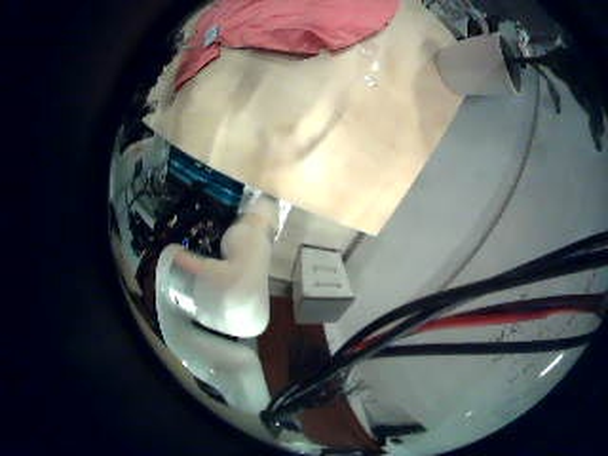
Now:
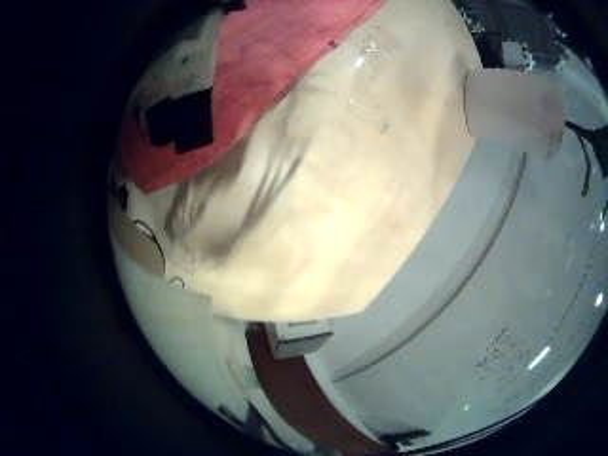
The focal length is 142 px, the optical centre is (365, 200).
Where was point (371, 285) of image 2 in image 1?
[379, 203]
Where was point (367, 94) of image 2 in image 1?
[363, 72]
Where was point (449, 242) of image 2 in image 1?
[464, 207]
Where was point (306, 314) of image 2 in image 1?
[327, 212]
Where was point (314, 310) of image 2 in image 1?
[333, 210]
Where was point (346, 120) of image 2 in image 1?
[354, 83]
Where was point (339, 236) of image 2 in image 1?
[353, 141]
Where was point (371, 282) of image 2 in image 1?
[378, 198]
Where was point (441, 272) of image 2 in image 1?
[456, 236]
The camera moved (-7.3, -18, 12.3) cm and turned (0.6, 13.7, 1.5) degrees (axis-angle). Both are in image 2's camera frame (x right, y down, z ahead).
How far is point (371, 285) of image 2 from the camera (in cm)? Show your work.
Same point in image 1: (379, 203)
Lens distortion: too large to triangulate
Depth ≈ 29.4 cm
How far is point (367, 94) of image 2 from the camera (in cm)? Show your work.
Same point in image 1: (363, 72)
Lens distortion: too large to triangulate
Depth ≈ 12.3 cm
